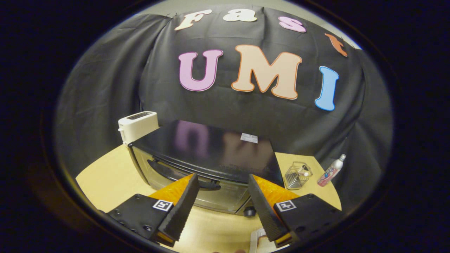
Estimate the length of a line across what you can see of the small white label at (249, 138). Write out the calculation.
Real size ≈ 5.0 cm
Edges: (241, 136), (257, 140)
Apparent size = √((257 - 241)² + (140 - 136)²) = 16 px
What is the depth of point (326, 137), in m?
0.544
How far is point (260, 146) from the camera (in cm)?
29.3
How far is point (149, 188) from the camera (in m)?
0.277
